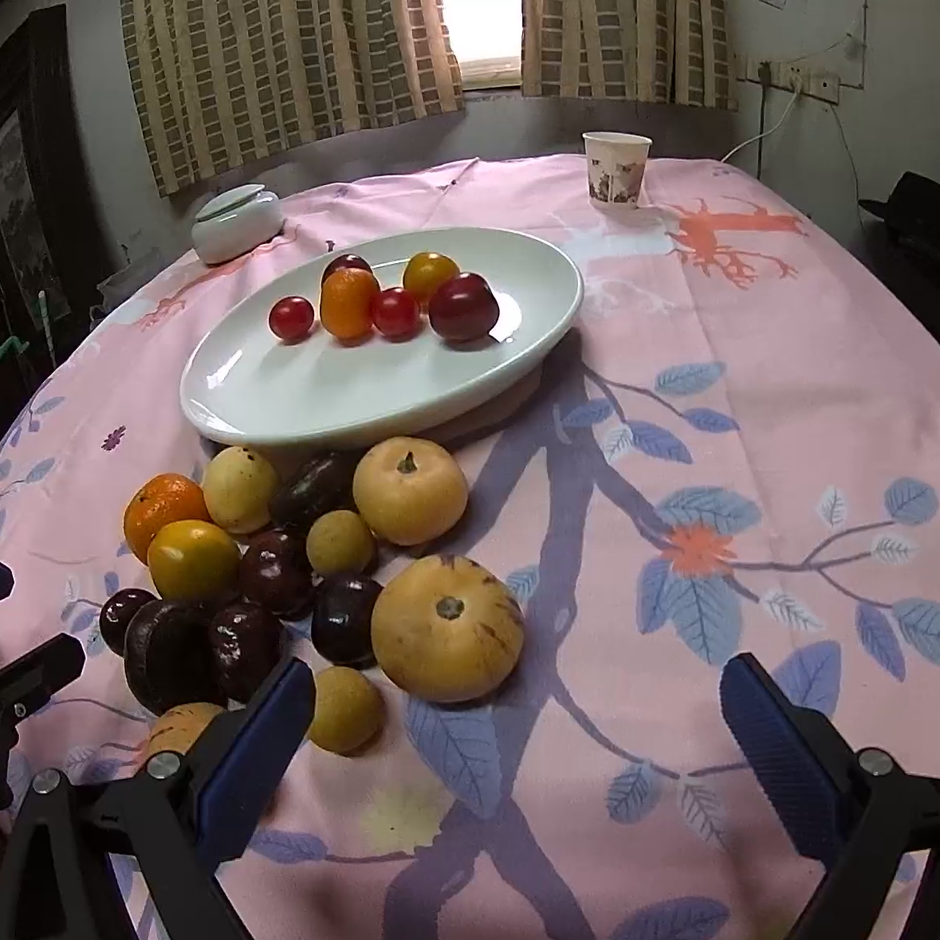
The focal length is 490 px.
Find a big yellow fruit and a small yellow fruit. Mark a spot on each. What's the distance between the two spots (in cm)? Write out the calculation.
Big yellow fruit: at (448, 631), depth ≈ 13.6 cm
Small yellow fruit: at (346, 710), depth ≈ 13.3 cm
Gap in the image plane ≈ 4.1 cm
Depth gap = 13.6 - 13.3 = 0.3 cm
Distance = √(gap in the image plane² + depth gap²) = √(4.1² + 0.3²) = 4.1 cm
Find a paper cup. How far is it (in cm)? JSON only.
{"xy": [615, 172], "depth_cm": 40.3}
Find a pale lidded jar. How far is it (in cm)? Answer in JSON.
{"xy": [238, 224], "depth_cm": 48.1}
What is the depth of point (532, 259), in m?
0.30
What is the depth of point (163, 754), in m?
0.06
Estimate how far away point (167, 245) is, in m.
1.10
